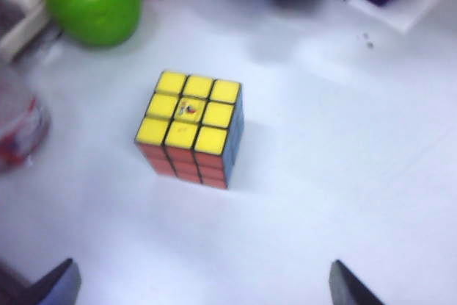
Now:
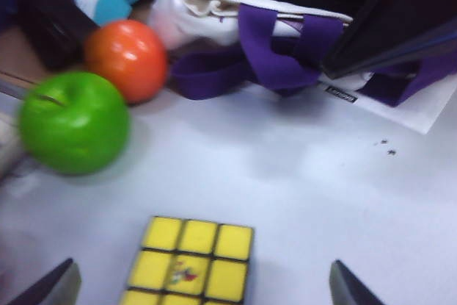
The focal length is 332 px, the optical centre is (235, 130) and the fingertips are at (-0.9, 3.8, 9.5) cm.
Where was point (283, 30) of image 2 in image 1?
out of view
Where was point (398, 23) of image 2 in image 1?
out of view
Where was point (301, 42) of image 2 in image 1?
out of view
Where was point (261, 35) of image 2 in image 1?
out of view
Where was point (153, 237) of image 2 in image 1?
[164, 85]
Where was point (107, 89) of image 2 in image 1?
out of view
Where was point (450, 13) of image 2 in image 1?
out of view
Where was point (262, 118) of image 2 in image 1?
[261, 10]
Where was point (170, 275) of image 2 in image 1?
[176, 109]
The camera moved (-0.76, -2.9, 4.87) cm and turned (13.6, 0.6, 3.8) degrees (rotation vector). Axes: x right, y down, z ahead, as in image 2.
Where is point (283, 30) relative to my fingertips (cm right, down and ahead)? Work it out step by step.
Same point in image 1: out of view, so can't triangulate
Depth ~ 27.9 cm
Right of the camera = (x - centre x) * depth / focal length = (283 - 235) * 27.9 / 332 = 4.0 cm
Down from the camera = (y - centre y) * depth / focal length = (30 - 130) * 27.9 / 332 = -8.4 cm
From the fingertips = (right, down, depth) - fingertips = (4.0, -8.4, 27.9) - (-0.9, 3.8, 9.5) = (4.9, -12.2, 18.4) cm
Would the fingertips close on that exact spot? no
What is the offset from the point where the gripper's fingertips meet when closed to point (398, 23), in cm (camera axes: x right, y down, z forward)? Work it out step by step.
Same point in image 1: out of view, so can't triangulate
Depth ~ 15.5 cm
Right of the camera = (x - centre x) * depth / focal length = (398 - 235) * 15.5 / 332 = 7.6 cm
Down from the camera = (y - centre y) * depth / focal length = (23 - 130) * 15.5 / 332 = -5.0 cm
From the fingertips = (right, down, depth) - fingertips = (7.6, -5.0, 15.5) - (-0.9, 3.8, 9.5) = (8.5, -8.8, 6.0) cm
Would the fingertips close on that exact spot? no
